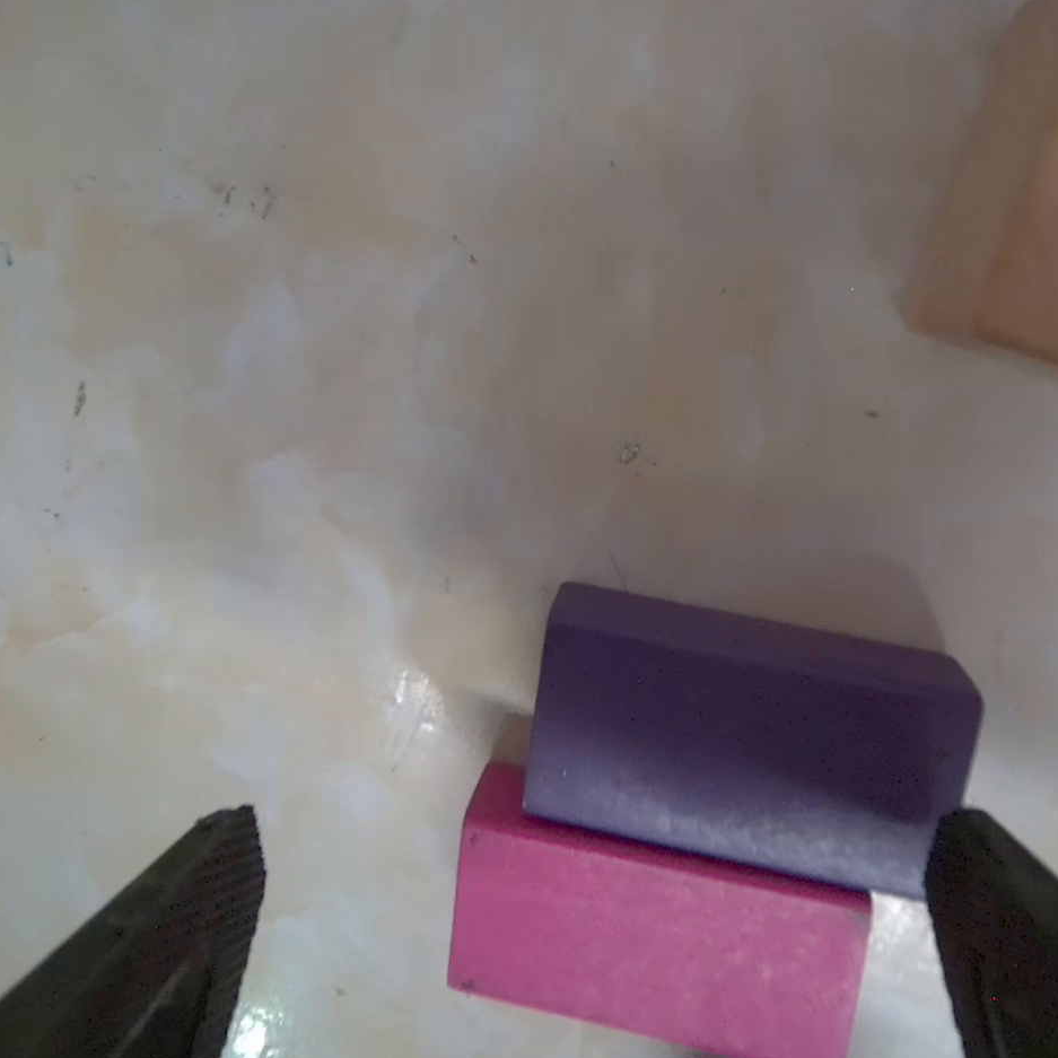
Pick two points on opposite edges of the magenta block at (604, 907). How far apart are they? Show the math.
Actual size ≈ 6.0 cm
Opposite edges: (457, 871), (863, 971)
Apparent size = √((863 − 457)² + (971 − 871)²) = 418 px
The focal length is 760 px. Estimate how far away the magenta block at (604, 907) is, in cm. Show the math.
Distance = focal length × actual size / apparent size = 760 × 6.0 / 418 = 10.9 cm
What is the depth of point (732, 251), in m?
0.11
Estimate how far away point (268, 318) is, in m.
0.12
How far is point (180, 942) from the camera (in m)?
0.08
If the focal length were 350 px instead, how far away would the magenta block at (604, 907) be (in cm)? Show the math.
Distance = focal length × actual size / apparent size = 350 × 6.0 / 418 = 5.0 cm
